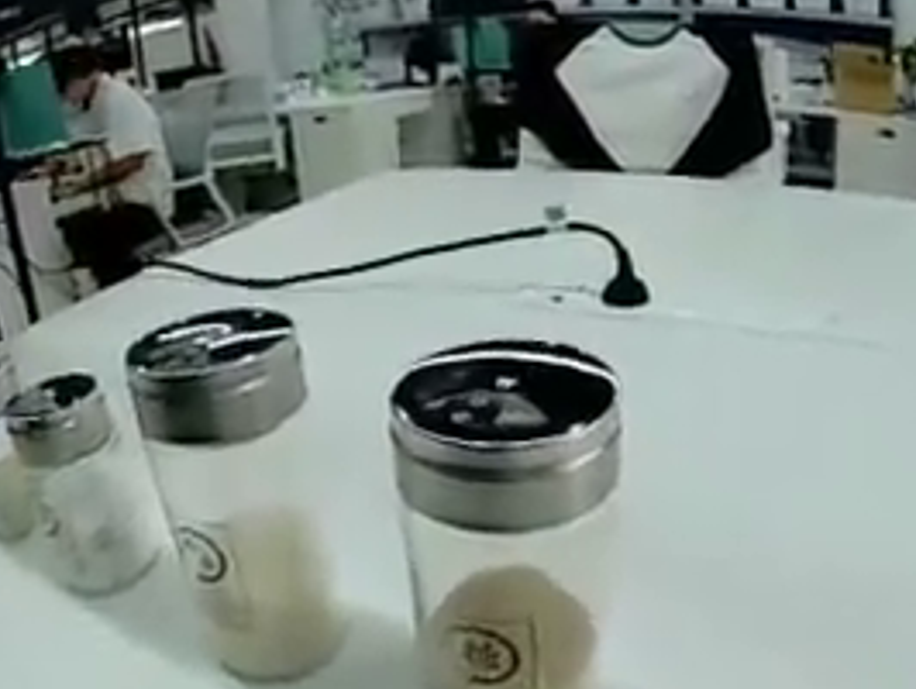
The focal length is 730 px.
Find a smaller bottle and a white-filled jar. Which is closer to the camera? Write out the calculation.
Smaller bottle: pixel (94, 518), depth: about 27.6 cm
White-filled jar: pixel (218, 380), depth: about 19.4 cm
Comparison: 19.4 < 27.6
Closer to the camera: white-filled jar
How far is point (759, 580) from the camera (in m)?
0.256
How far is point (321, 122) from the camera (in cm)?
338.7
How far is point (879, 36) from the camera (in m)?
3.455
